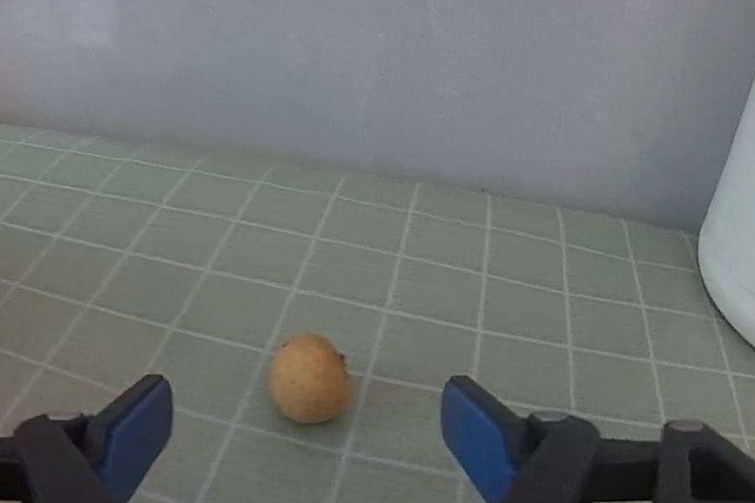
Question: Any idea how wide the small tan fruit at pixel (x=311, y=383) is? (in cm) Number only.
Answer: 2.4

